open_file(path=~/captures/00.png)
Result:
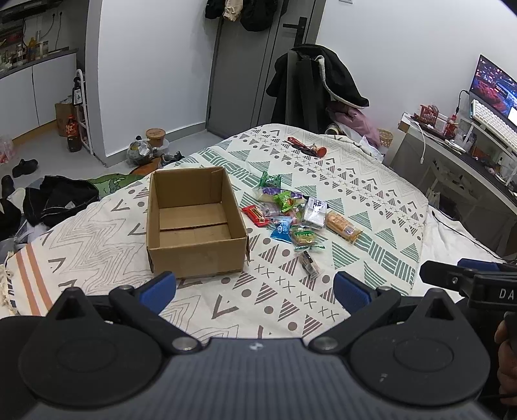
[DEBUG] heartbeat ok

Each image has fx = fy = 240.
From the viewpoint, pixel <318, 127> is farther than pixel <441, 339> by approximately 0.876 m.
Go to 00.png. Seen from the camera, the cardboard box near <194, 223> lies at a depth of 0.483 m.
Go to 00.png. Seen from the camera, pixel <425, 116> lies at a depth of 0.859 m.
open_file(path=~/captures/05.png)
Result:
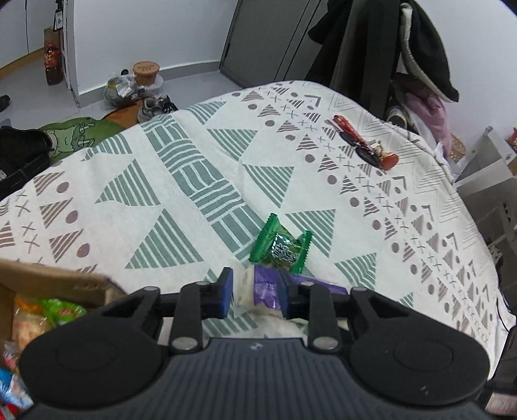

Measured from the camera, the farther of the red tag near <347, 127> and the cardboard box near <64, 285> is the red tag.
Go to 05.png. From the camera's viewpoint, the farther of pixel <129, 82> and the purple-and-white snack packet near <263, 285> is pixel <129, 82>.
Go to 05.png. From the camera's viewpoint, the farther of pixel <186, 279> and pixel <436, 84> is pixel <436, 84>.
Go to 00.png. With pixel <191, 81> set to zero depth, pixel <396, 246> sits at -0.992 m.
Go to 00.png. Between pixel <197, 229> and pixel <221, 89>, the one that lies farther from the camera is pixel <221, 89>.
